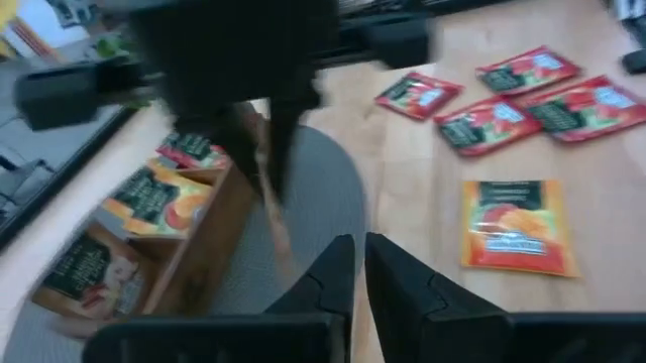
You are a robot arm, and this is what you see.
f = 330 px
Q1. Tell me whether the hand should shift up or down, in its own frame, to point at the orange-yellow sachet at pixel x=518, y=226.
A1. Down

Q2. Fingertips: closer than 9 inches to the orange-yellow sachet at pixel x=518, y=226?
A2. Yes

